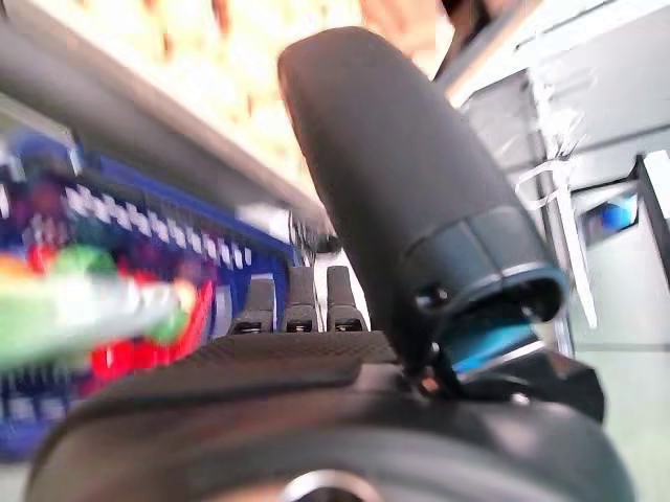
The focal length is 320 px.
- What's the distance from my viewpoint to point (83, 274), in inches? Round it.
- About 19 in.
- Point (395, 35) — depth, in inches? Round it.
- About 20 in.
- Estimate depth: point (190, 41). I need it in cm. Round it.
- About 32 cm.
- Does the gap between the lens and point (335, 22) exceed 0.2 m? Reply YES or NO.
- YES.
